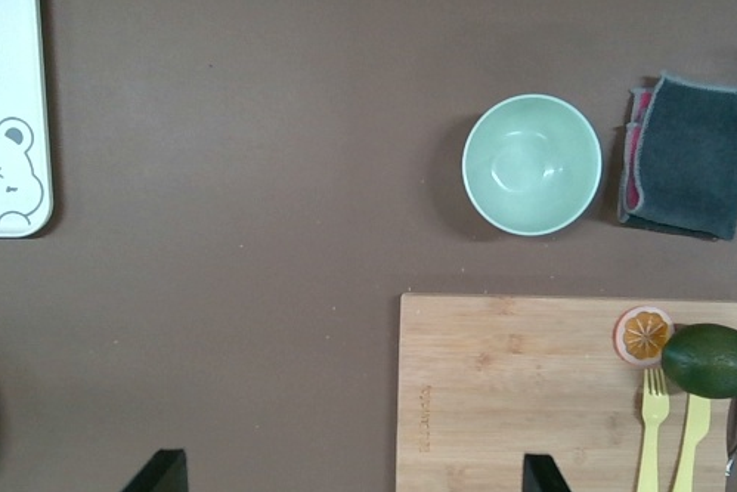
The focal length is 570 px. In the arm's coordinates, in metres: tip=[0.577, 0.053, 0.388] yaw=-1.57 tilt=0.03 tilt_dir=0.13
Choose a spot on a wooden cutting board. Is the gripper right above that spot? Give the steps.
Wooden cutting board: pixel (504, 376)
Spot straight below the gripper: (384, 288)
Error right in the image ~ 0.114 m
Error up in the image ~ -0.085 m
Image right, in the arm's axes = (cos(yaw), sin(yaw)) = (cos(-1.57), sin(-1.57)) = (0.001, -1.000)
Image up, in the arm's axes = (-sin(yaw), cos(yaw)) = (1.000, 0.001)
Move = error right * image right + error up * image up = 0.114 * (0.001, -1.000) + (-0.085) * (1.000, 0.001) = (-0.085, -0.114) m
Target = tip + move = (0.577, 0.053) + (-0.085, -0.114) = (0.492, -0.061) m
Distance to move = sqrt((-0.085)**2 + (-0.114)**2) = 0.142 m
Lined up (within 0.02 m)? 0.142 >= 0.02, so no
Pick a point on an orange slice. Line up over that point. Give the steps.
Orange slice: pixel (646, 327)
Spot straight below the gripper: (384, 288)
Error right in the image ~ 0.247 m
Error up in the image ~ -0.039 m
Image right, in the arm's axes = (cos(yaw), sin(yaw)) = (cos(-1.57), sin(-1.57)) = (0.001, -1.000)
Image up, in the arm's axes = (-sin(yaw), cos(yaw)) = (1.000, 0.001)
Move = error right * image right + error up * image up = 0.247 * (0.001, -1.000) + (-0.039) * (1.000, 0.001) = (-0.039, -0.247) m
Target = tip + move = (0.577, 0.053) + (-0.039, -0.247) = (0.538, -0.194) m
Distance to move = sqrt((-0.039)**2 + (-0.247)**2) = 0.250 m
Lined up before moving (within 0.02 m)? 0.250 >= 0.02, so no
